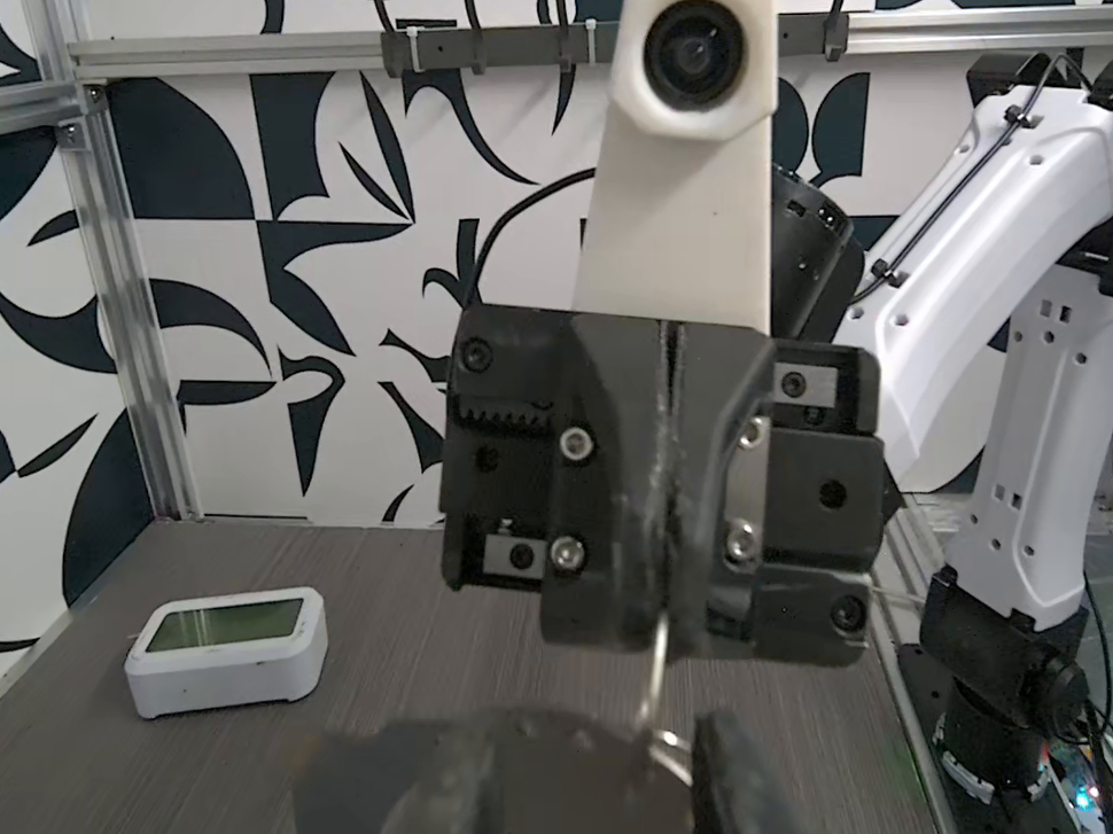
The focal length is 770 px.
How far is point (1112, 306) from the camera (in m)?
0.382
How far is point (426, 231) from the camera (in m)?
0.762
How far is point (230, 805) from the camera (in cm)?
52.4
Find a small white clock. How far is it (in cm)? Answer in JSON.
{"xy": [222, 651], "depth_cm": 58.7}
